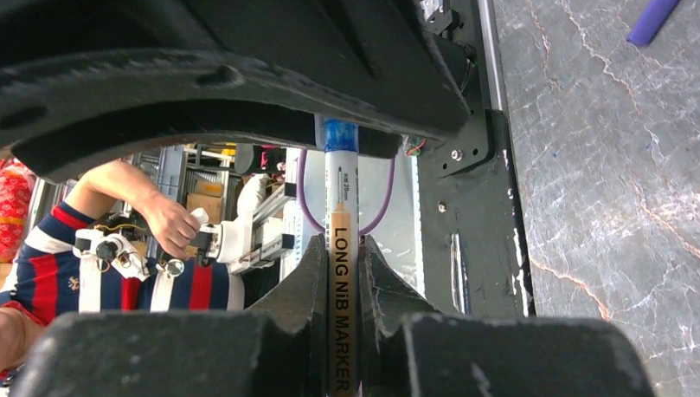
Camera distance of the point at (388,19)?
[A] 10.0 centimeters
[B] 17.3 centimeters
A
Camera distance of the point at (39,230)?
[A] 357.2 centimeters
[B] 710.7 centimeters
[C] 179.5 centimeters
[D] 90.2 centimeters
D
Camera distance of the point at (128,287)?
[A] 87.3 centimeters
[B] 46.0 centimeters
A
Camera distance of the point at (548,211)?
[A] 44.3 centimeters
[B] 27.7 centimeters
B
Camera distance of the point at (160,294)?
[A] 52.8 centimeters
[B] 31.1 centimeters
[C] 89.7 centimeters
C
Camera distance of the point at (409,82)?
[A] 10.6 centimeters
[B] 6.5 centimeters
A
